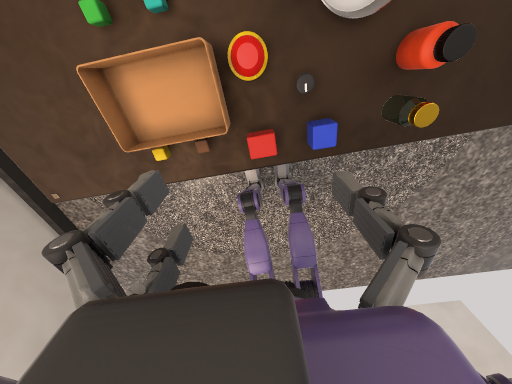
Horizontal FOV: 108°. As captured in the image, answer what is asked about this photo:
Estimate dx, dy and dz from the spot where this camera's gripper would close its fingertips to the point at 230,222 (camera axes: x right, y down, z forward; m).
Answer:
(-0.207, 0.247, 1.377)

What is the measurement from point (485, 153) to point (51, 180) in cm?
221.6

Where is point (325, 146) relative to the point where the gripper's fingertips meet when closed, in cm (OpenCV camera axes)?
(14.8, -9.9, 23.6)

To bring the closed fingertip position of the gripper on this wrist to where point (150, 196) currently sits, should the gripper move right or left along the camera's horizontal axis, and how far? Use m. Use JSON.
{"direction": "left", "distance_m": 0.068}

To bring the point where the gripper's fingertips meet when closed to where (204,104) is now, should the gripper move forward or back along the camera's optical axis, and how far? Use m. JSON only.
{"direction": "forward", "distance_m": 0.232}

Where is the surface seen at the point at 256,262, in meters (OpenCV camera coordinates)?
(0.002, 0.286, 0.755)

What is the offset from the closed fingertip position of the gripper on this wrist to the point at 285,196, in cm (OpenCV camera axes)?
(13.0, 1.6, 65.1)

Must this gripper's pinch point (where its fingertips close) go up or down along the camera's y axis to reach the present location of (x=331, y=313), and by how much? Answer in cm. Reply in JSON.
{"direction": "down", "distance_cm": 2.3}

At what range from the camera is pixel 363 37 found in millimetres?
336

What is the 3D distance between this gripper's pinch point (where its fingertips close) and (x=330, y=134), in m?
0.30

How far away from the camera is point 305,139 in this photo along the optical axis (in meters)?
0.43

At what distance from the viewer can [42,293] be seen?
4.244 feet

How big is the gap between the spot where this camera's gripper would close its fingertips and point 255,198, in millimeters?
661

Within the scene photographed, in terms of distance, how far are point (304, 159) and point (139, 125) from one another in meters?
0.38

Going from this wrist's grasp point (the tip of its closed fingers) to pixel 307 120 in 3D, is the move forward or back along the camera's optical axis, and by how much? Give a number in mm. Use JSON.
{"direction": "forward", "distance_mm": 255}

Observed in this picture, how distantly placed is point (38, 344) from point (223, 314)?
212.5cm

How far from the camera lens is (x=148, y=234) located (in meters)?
1.58

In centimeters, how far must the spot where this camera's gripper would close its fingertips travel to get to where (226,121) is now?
25.3

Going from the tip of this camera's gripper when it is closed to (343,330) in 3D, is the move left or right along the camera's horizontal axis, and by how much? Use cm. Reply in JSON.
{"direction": "right", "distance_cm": 1.9}

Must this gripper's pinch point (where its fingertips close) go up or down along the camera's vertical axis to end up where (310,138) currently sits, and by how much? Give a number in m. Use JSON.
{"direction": "up", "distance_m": 0.118}
